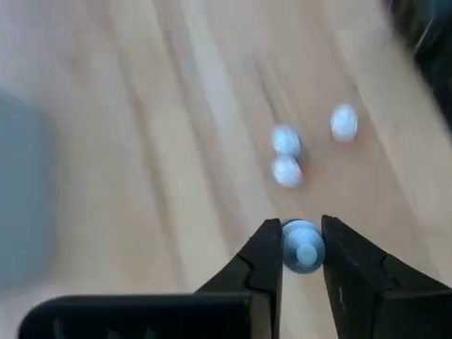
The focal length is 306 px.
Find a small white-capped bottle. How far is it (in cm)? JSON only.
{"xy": [301, 246], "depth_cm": 9.3}
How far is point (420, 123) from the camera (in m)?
0.221
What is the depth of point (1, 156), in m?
0.292
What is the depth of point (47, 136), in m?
0.298
